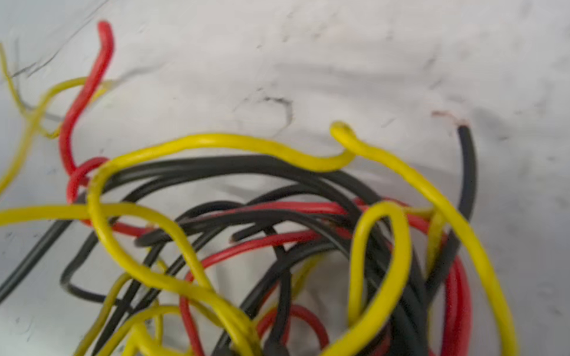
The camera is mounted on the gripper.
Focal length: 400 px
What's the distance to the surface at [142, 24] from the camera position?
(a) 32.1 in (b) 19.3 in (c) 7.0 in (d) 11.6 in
c
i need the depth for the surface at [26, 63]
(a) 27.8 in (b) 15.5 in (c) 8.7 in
c
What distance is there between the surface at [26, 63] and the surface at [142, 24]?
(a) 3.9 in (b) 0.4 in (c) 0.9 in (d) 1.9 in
a
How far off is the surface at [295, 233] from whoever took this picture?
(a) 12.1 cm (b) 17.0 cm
a
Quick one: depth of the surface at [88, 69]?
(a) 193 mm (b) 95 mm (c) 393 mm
a
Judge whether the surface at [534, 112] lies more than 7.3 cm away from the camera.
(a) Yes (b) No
a
